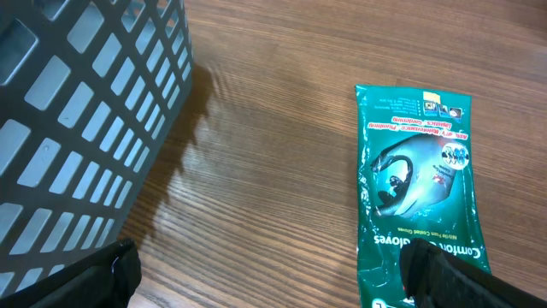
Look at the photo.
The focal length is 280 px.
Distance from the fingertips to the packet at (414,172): 261 mm.
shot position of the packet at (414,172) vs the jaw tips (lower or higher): Higher.
